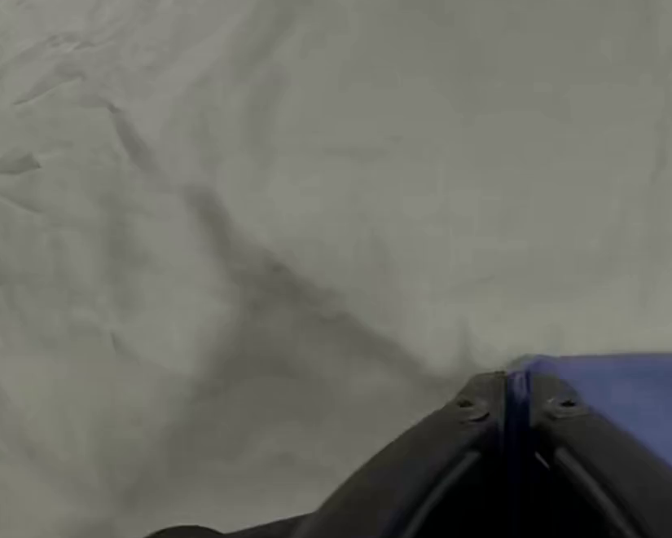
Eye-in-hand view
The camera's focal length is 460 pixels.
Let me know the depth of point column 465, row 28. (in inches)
approximately 6.2 inches
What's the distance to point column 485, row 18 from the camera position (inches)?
approximately 6.1 inches
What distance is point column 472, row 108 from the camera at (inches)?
approximately 5.8 inches
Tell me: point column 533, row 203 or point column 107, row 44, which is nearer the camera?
point column 533, row 203
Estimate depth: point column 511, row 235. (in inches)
approximately 5.3 inches
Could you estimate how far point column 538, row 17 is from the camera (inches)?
approximately 5.9 inches
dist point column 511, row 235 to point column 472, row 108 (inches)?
approximately 1.9 inches
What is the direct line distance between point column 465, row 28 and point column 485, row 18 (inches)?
approximately 0.4 inches
